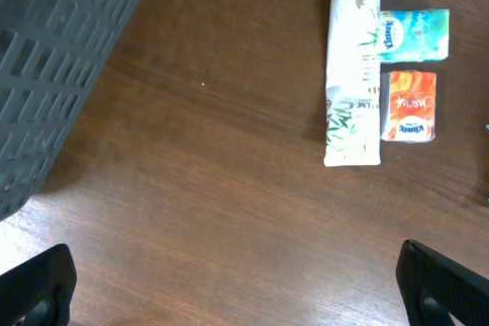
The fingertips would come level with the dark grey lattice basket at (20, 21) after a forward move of 141 mm.
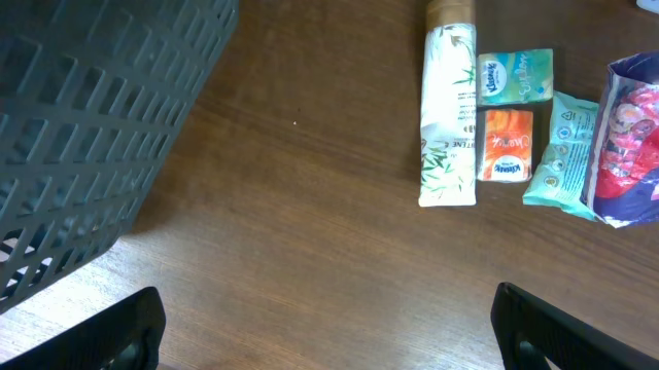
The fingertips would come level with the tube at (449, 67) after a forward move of 276 mm.
